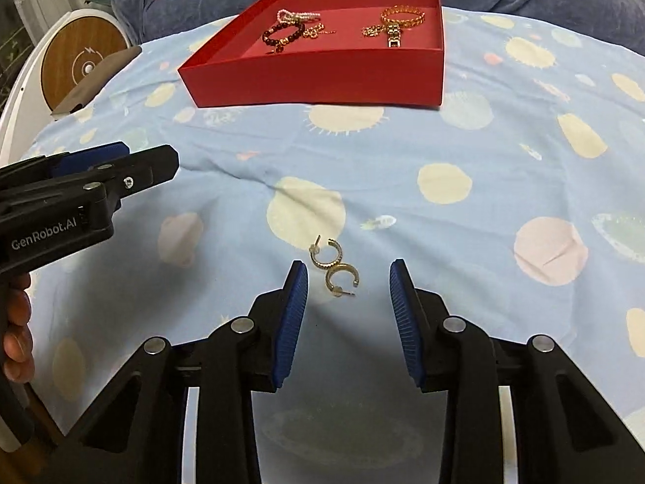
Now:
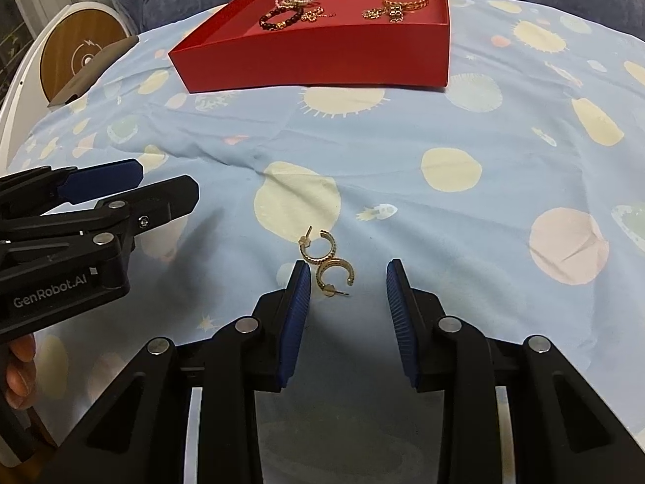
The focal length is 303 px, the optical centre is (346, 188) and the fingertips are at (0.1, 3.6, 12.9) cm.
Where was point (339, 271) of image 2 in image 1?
[345, 274]
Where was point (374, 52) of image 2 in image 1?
[374, 74]
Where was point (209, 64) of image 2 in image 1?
[217, 81]
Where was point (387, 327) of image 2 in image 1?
[391, 326]
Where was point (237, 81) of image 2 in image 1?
[244, 98]
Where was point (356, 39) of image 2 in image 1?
[357, 62]
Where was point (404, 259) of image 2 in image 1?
[407, 260]
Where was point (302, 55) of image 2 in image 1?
[306, 75]
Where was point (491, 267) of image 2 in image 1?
[480, 270]
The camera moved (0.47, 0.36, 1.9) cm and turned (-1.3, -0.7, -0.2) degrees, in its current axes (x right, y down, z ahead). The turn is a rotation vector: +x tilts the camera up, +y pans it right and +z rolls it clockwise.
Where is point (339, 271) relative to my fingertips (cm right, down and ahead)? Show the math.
Same point in image 1: (345, 274)
Lens distortion: small
With the camera's turn undone = (345, 274) rotated by (1.3, 0.7, 0.2) degrees = (348, 267)
Disparity in x = 348 - 339 = 9 px, too small to triangulate
Depth ~ 13.7 cm
Right of the camera = (x - centre x) * depth / focal length = (339 - 346) * 13.7 / 303 = -0.3 cm
Down from the camera = (y - centre y) * depth / focal length = (271 - 188) * 13.7 / 303 = 3.8 cm
Offset = (right, down, depth) - fingertips = (-0.3, 3.8, 13.7) - (0.1, 3.6, 12.9) = (-0.4, 0.2, 0.8) cm
Is that point where the fingertips would close? maybe
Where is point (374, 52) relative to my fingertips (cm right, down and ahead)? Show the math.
Same point in image 1: (374, 74)
Lens distortion: too large to triangulate
Depth ~ 19.0 cm
Right of the camera ~ 1.9 cm
Down from the camera ~ -9.2 cm
Offset = (right, down, depth) - fingertips = (1.9, -9.2, 19.0) - (0.1, 3.6, 12.9) = (1.8, -12.8, 6.1) cm
Is that point where the fingertips would close? no
